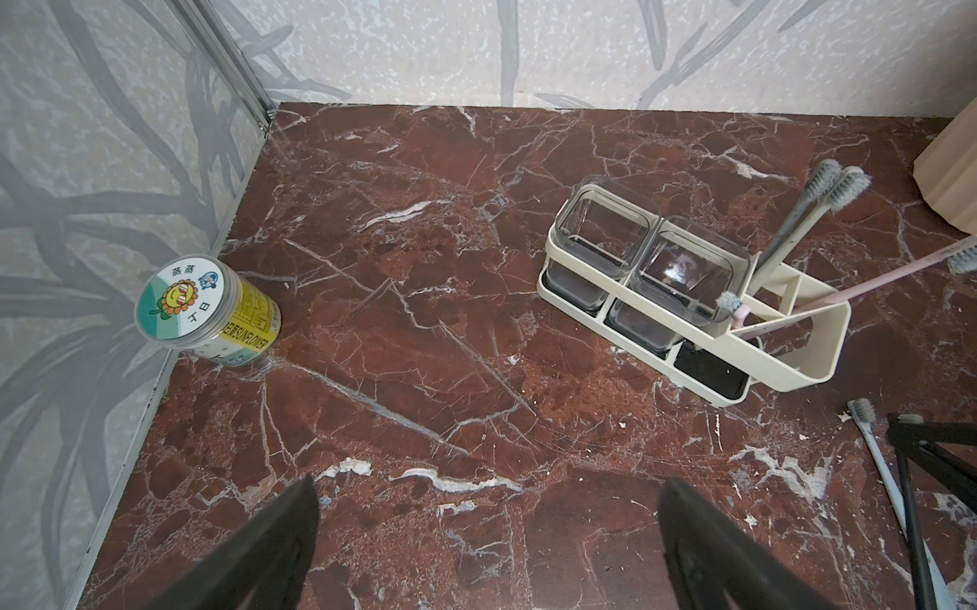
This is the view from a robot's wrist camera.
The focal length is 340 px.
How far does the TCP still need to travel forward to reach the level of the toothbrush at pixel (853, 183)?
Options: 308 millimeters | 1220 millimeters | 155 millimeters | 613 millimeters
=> 155 millimeters
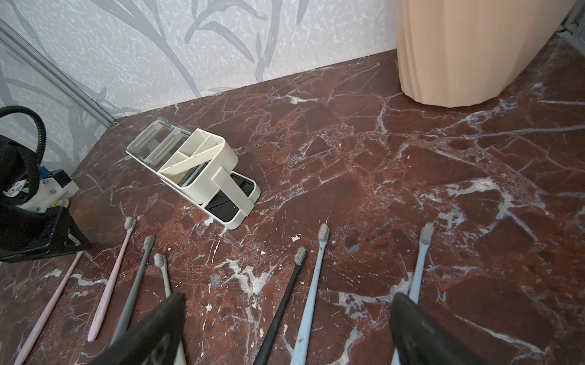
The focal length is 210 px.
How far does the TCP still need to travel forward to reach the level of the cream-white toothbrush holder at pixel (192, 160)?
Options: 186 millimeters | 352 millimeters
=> 186 millimeters
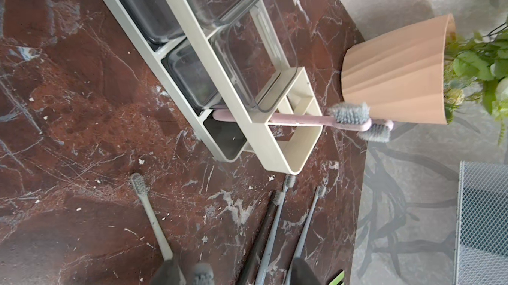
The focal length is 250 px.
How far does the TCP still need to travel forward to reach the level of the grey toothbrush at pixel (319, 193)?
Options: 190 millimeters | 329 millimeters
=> 329 millimeters
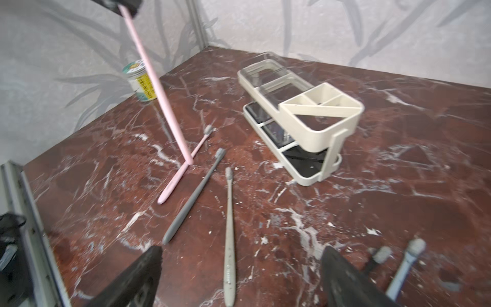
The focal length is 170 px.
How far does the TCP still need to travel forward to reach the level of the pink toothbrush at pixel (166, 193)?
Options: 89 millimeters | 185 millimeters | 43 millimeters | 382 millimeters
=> 185 millimeters
